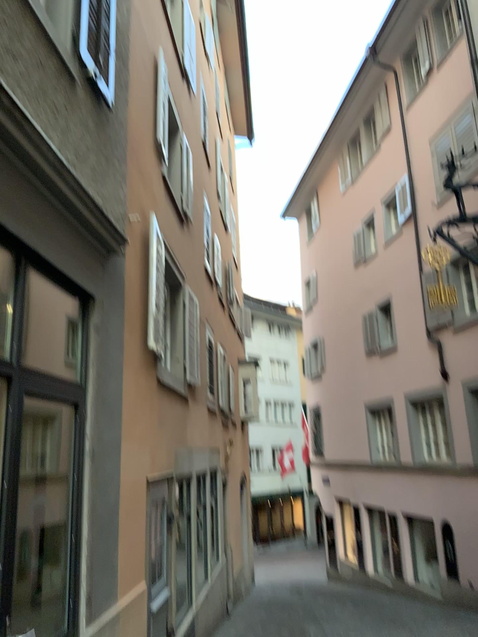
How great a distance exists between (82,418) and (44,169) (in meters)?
1.65

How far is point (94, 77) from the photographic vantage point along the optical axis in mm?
4098

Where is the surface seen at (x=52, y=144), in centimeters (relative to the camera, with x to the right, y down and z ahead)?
(-112, -103, 319)

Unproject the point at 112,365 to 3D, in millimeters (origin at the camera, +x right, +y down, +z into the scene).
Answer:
(-994, 381, 4148)

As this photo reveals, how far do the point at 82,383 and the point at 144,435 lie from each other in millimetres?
1385

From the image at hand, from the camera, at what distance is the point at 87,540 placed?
140 inches

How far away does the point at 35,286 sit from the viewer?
10.0ft

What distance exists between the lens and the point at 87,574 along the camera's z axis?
3527mm

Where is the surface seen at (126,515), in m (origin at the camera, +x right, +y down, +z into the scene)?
(-0.91, 1.61, 4.32)

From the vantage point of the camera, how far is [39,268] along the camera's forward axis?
309 centimetres

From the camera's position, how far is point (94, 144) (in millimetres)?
4090

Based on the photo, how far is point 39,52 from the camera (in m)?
3.17

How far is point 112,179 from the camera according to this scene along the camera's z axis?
175 inches

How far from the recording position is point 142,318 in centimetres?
494
